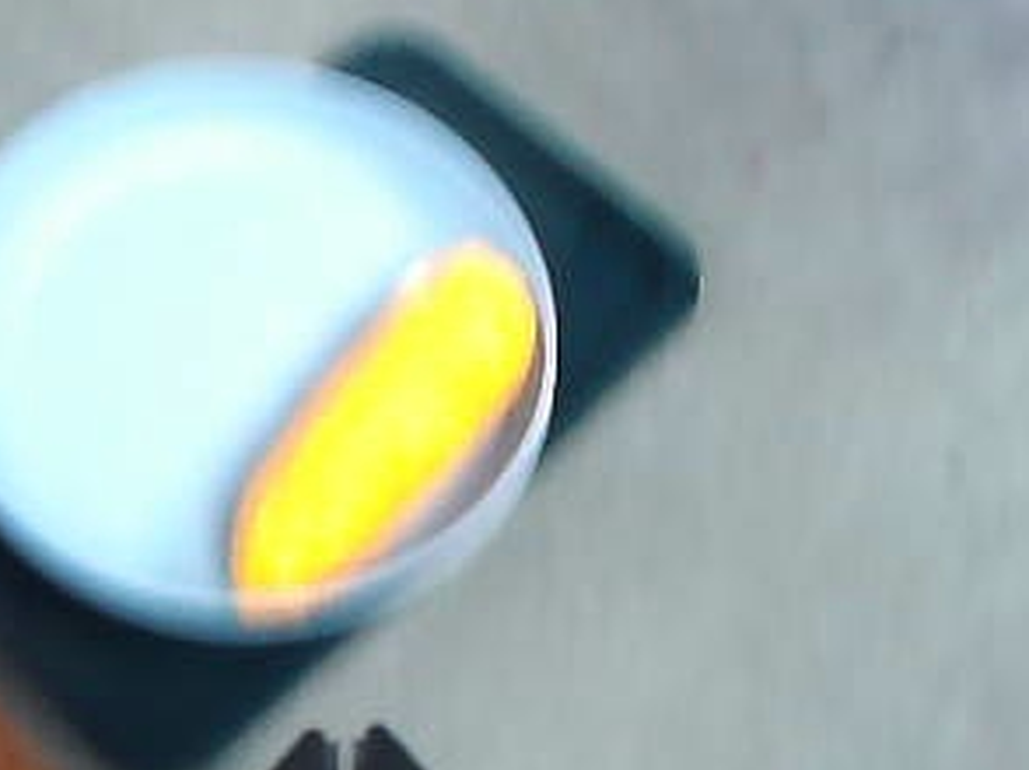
Hey, how would you shift the black tray at (155, 701) so it ends up where the corn at (418, 390) is? Use the camera's left/right, up/down and forward/back.

right by 78 millimeters, then up by 92 millimeters, then forward by 18 millimeters

Is the corn too wide to fit in a gripper that opens to 100 millimeters? Yes or no?

no

